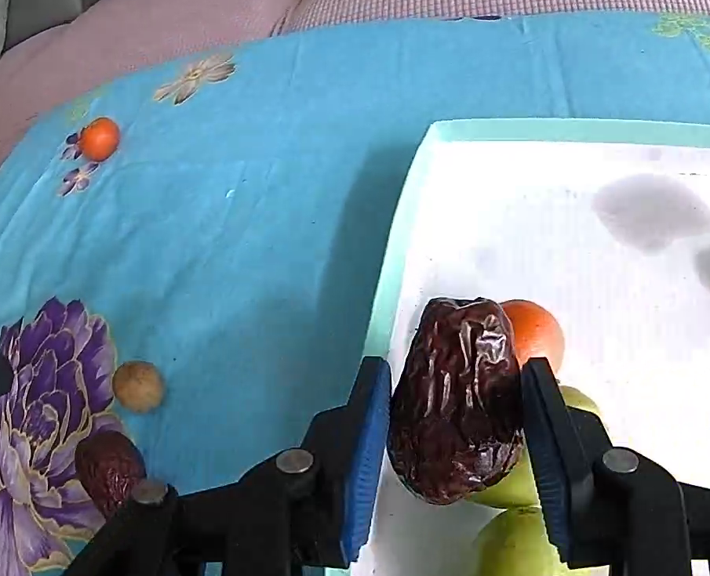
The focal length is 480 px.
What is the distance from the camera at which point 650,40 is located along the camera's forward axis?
278 mm

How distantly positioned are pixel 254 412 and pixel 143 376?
2.32 inches

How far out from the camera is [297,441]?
0.635ft

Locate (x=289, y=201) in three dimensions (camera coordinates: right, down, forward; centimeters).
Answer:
(-3.9, -5.0, 27.8)

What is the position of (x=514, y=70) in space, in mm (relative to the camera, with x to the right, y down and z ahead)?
(106, -151, 294)

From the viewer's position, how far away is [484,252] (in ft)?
0.71

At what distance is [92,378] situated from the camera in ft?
0.80

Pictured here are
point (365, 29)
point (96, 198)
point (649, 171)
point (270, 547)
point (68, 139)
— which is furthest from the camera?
point (68, 139)

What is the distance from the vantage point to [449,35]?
1.109 feet

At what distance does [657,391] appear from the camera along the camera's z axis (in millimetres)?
157

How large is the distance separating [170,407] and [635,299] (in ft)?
0.72

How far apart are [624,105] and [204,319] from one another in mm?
276

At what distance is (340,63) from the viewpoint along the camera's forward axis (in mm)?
351

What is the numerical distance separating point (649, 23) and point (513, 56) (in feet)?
0.44

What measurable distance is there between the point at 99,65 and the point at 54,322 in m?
0.47

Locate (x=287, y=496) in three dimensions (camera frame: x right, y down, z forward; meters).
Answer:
(-0.013, 0.036, 0.077)

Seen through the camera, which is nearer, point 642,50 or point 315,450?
point 315,450

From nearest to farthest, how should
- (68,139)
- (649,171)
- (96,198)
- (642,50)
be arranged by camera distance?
(649,171)
(642,50)
(96,198)
(68,139)

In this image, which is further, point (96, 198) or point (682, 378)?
point (96, 198)

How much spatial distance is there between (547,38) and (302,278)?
25.8 cm

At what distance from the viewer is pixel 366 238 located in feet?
0.80

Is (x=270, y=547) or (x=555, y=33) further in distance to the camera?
(x=555, y=33)

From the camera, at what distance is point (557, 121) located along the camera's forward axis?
0.21 meters
